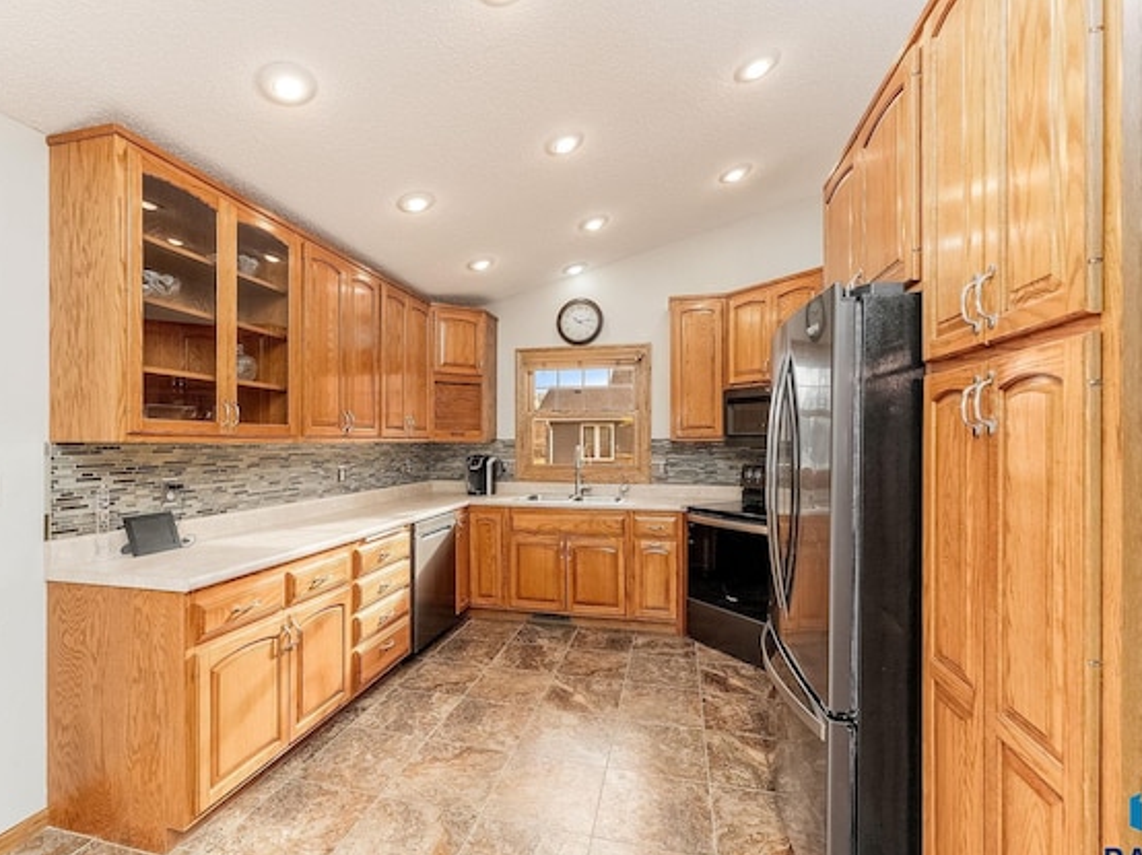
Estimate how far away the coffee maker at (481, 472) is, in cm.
429.7
